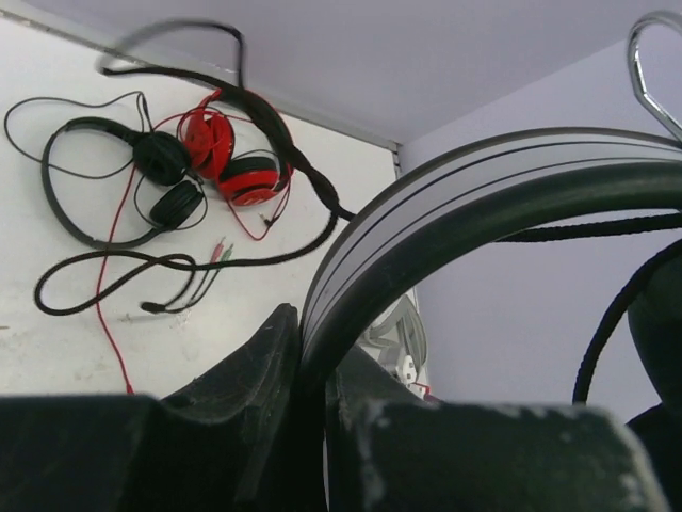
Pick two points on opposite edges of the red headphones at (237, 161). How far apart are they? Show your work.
Physical size: about 15.8 cm
Edges: (191, 110), (270, 198)
Size in pixels = sqrt((270 - 191)^2 + (198 - 110)^2) = 118 px
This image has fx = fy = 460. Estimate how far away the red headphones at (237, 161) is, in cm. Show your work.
Depth = focal length * physical size / size in pixels = 460 * 15.8 / 118 = 61.6 cm
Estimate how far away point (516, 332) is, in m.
0.865
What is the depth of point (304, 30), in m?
0.656
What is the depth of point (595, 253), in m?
0.777
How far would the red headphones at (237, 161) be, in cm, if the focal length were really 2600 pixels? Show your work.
Depth = focal length * physical size / size in pixels = 2600 * 15.8 / 118 = 348.1 cm
